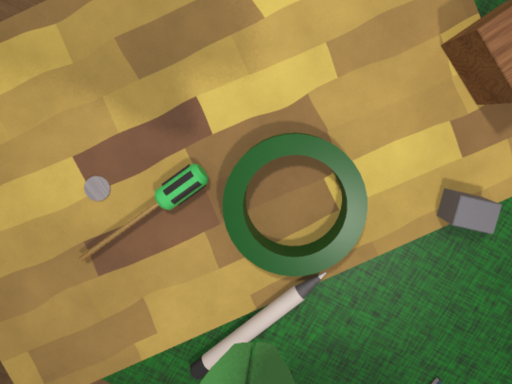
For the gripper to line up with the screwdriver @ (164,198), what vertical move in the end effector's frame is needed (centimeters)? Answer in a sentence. Seen from the wrist camera, the screwdriver @ (164,198) sits off the gripper axis vertically, at 1.9 centimetres up.
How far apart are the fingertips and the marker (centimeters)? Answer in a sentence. The distance separating the marker from the fingertips is 18.5 centimetres.
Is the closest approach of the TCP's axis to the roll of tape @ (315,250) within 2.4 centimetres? no
